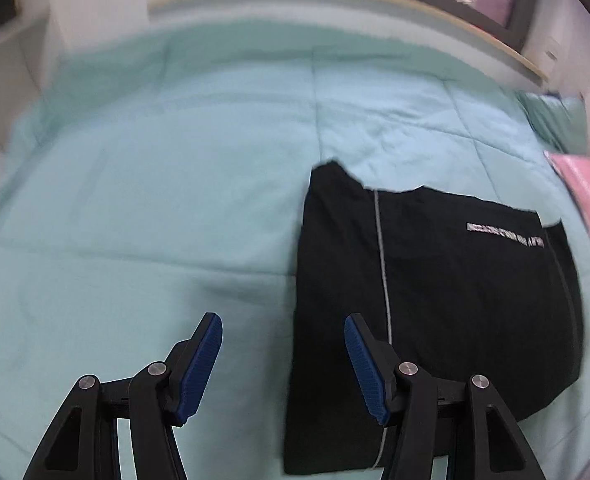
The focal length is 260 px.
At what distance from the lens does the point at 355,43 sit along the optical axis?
0.480 m

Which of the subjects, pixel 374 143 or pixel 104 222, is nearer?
pixel 104 222

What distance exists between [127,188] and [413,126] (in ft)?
1.591

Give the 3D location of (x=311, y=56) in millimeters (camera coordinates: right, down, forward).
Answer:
(42, -419, 478)

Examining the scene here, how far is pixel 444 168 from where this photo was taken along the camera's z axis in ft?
1.204

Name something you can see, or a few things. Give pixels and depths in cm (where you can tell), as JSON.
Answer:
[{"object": "wide mint-green quilt", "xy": [166, 182], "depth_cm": 30.2}, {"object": "black garment", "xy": [437, 307]}]

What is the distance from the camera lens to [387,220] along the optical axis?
0.872 feet

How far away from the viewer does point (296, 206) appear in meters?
0.301

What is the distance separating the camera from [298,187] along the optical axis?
1.035 ft

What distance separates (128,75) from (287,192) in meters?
0.514

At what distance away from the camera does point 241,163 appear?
324 mm

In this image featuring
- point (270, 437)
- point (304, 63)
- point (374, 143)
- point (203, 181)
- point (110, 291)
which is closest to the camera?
point (270, 437)

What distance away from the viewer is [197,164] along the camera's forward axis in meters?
0.319

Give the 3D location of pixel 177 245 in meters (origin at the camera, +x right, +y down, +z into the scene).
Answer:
(-0.130, 0.005, 0.264)

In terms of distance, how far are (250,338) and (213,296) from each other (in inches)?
2.21

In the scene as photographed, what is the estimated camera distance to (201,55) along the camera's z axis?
447 millimetres

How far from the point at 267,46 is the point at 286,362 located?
60.7cm

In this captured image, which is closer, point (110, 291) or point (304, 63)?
point (110, 291)
